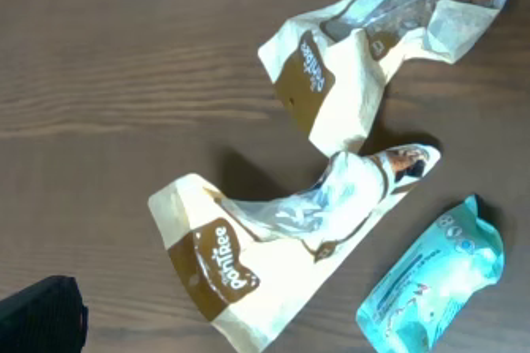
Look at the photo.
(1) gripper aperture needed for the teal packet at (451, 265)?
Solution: 51 mm.
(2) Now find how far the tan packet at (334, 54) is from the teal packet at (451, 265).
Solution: 172 mm.
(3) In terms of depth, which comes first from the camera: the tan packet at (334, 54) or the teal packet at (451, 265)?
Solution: The teal packet.
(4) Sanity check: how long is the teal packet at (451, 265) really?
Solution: 116 mm.
